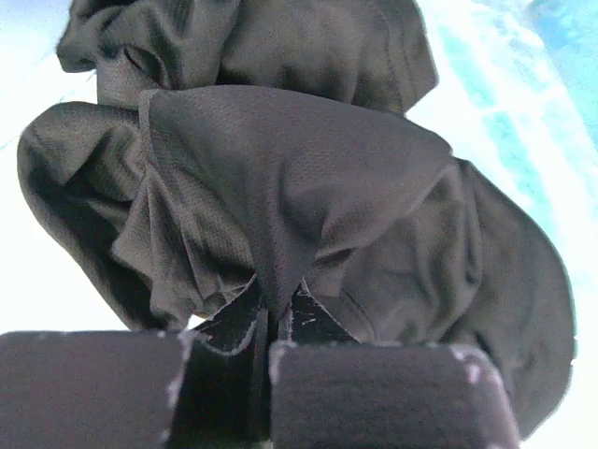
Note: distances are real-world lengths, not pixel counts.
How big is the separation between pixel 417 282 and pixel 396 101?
0.292ft

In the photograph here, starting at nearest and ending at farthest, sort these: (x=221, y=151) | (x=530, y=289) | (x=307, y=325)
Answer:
(x=307, y=325) < (x=221, y=151) < (x=530, y=289)

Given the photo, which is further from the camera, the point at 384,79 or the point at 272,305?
the point at 384,79

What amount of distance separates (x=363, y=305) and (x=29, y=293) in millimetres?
187

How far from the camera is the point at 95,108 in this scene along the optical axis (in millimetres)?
135

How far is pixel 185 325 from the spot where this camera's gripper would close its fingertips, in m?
0.051

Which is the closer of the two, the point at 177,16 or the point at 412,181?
the point at 177,16

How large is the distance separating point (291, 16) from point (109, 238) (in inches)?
4.68

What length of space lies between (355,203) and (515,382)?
0.505ft

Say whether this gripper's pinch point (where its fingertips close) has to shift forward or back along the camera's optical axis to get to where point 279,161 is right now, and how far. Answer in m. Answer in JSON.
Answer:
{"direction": "back", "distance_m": 0.026}

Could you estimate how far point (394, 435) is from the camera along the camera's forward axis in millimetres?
28

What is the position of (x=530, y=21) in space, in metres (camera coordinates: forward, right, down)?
(0.169, 0.109, -0.096)

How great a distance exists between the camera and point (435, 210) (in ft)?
0.594

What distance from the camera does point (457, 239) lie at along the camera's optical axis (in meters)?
0.183

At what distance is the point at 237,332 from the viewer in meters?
0.079

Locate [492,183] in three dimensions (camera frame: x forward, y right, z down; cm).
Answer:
(19.0, 10.2, -2.3)

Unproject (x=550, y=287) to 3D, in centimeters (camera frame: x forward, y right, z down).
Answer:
(20.3, 14.2, 3.4)

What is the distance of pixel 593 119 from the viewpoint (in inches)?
7.22

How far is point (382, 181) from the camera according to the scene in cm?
14.1

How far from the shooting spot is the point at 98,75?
0.435 feet

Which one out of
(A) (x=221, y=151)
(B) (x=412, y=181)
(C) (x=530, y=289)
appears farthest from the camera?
(C) (x=530, y=289)

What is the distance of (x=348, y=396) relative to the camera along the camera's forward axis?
0.099ft

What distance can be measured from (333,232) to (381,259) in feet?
0.154

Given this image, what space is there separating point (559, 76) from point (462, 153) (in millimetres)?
58

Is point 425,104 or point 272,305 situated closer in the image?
point 272,305

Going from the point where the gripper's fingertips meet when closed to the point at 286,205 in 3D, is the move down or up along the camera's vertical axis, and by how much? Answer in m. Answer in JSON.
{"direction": "up", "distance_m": 0.025}

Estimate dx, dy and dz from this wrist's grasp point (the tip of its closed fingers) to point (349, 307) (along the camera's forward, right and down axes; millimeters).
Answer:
(24, 31, 20)
